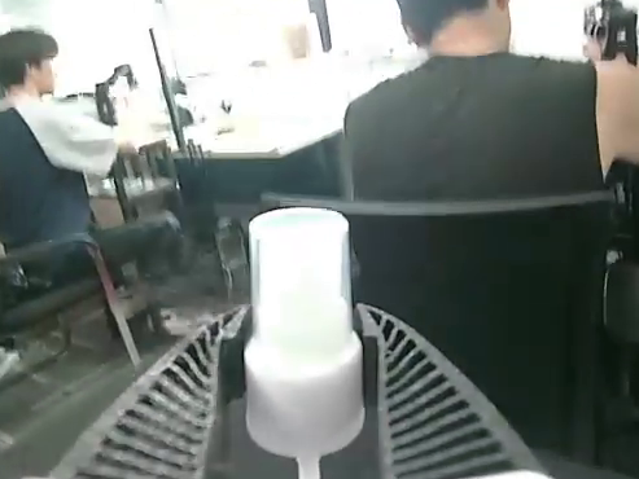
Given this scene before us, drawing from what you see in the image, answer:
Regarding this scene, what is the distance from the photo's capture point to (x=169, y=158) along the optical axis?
245.8 cm

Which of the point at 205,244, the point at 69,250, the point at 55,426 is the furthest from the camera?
the point at 205,244

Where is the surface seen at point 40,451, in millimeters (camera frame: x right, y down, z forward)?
(-289, 220, 629)

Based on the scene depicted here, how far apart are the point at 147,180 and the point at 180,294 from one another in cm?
50.2

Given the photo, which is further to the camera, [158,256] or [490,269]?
[158,256]

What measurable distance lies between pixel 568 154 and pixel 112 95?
200.5 cm

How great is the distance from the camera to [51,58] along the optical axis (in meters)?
2.03

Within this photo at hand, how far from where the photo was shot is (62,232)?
2056 millimetres

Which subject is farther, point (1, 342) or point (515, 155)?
point (1, 342)

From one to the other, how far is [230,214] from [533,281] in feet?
6.22

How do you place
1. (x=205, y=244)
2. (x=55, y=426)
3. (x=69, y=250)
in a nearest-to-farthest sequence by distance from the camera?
(x=55, y=426) → (x=69, y=250) → (x=205, y=244)

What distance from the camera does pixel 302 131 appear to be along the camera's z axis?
7.922 feet

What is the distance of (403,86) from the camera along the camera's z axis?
0.81 meters

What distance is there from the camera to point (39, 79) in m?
2.02

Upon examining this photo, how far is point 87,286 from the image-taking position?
2.11 metres

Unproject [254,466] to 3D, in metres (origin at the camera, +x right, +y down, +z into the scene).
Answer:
(-0.061, 0.213, 0.563)

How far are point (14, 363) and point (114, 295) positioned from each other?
0.57m

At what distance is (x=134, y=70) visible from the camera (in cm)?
291.2

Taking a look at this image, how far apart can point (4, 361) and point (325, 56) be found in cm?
183.2

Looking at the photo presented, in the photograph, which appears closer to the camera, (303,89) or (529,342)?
(529,342)

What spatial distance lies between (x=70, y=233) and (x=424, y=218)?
1.70 m

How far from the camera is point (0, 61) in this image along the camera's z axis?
195.9 cm

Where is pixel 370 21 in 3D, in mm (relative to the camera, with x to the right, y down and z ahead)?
(211, -914, 2415)
